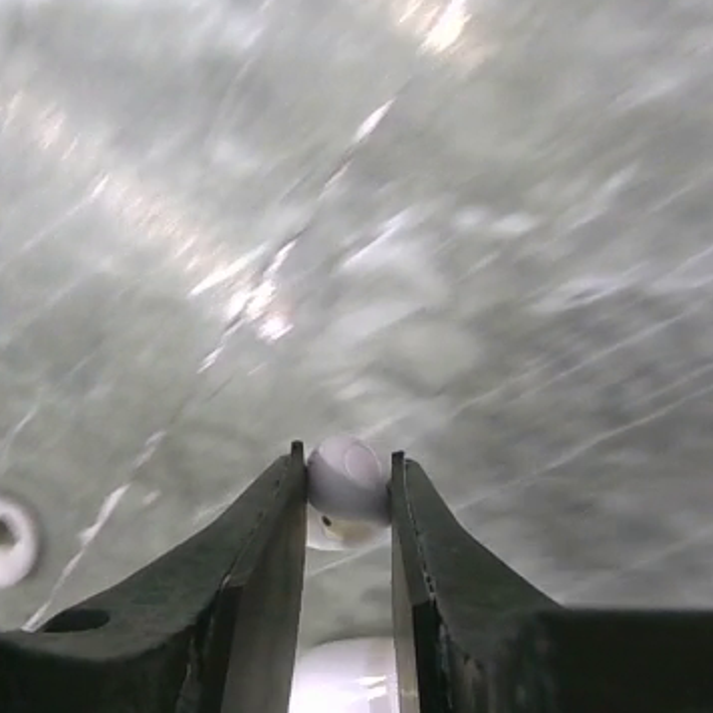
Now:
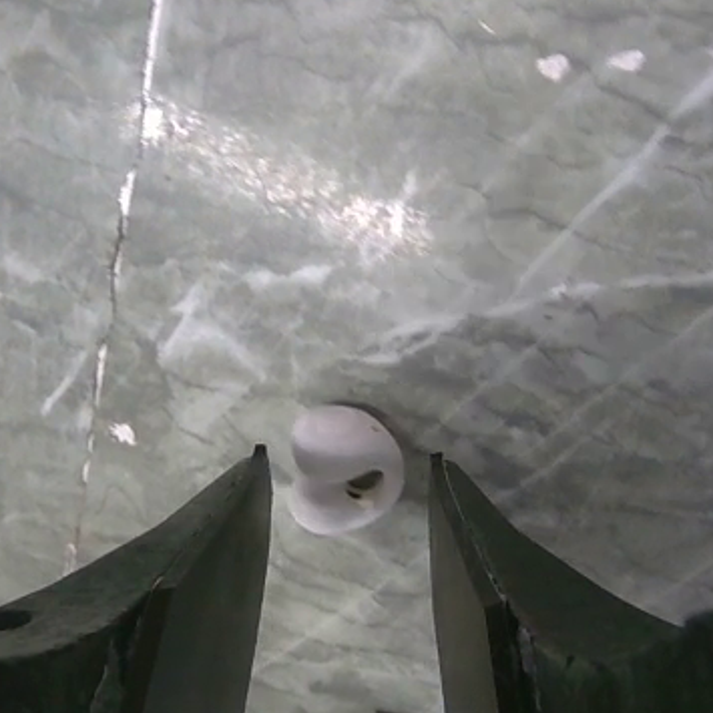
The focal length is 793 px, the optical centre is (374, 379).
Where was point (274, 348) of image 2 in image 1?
[456, 279]
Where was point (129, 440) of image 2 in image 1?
[275, 335]
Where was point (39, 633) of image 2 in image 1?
on the gripper
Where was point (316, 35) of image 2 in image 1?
[590, 47]
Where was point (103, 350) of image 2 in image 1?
[286, 248]
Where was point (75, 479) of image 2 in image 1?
[197, 362]
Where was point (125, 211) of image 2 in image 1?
[364, 135]
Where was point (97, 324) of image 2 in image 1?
[291, 224]
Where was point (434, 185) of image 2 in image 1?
[641, 181]
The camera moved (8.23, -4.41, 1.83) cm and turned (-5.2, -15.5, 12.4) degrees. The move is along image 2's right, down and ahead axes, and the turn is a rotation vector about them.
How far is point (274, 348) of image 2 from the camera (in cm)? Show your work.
Match in image 1: (456, 279)
Lens distortion: small
With the camera's turn undone = (456, 279) rotated by (5.2, 15.5, -12.4) degrees = (652, 155)
Shift in x = 652 - 274 = 378 px
Pixels from centre = 652 - 374 = 278 px
Depth = (focal length * move right - pixels from centre * move ahead) / shift = (793 * 8.23 - 278 * 1.83) / 378 = (6526.39 - 508.74) / 378 = 6017.65 / 378 = 15.9 cm
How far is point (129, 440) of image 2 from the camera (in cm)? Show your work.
Match in image 1: (275, 335)
Lens distortion: small
With the camera's turn undone = (275, 335) rotated by (5.2, 15.5, -12.4) degrees = (474, 261)
Shift in x = 474 - 129 = 345 px
Pixels from centre = 474 - 374 = 100 px
Depth = (focal length * move right - pixels from centre * move ahead) / shift = (793 * 8.23 - 100 * 1.83) / 345 = (6526.39 - 183) / 345 = 6343.39 / 345 = 18.4 cm
